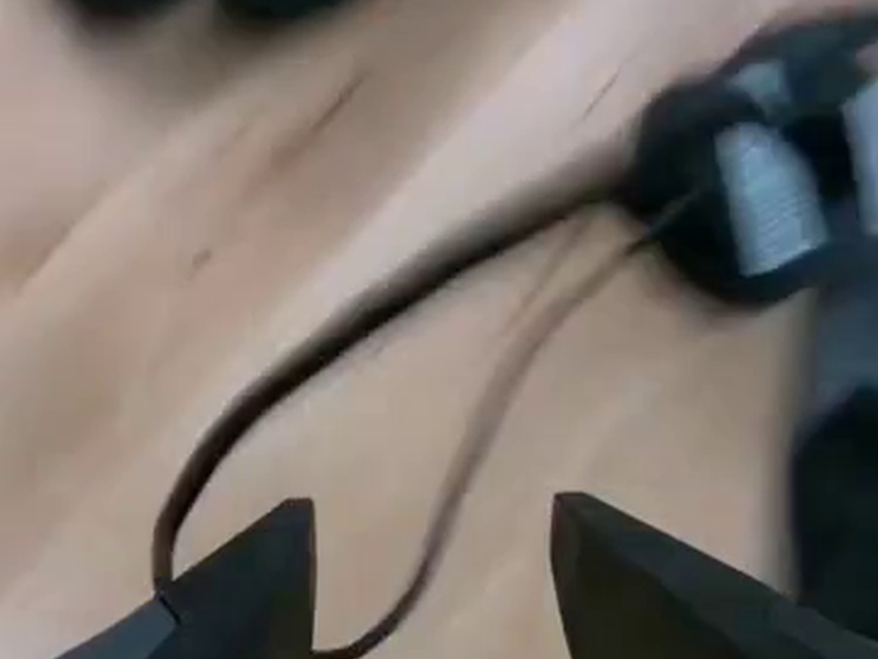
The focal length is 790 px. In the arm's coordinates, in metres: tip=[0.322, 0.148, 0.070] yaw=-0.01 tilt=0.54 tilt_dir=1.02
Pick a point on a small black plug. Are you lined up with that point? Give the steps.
Small black plug: pixel (781, 162)
Spot straight below the gripper: (306, 510)
Error right in the picture ≈ 0.118 m
Error up in the picture ≈ 0.085 m
Picture right, in the arm's axes = (cos(yaw), sin(yaw)) = (cos(-0.01), sin(-0.01)) = (1.000, -0.010)
Picture up, in the arm's axes = (-sin(yaw), cos(yaw)) = (0.010, 1.000)
Move = error right × picture right + error up × picture up = 0.118 × (1.000, -0.010) + 0.085 × (0.010, 1.000) = (0.119, 0.084) m
Target = tip + move = (0.322, 0.148) + (0.119, 0.084) = (0.441, 0.232) m
Length of the move = √(0.119² + 0.084²) = 0.146 m
Lined up (within 0.02 m)? 0.146 ≥ 0.02, so no
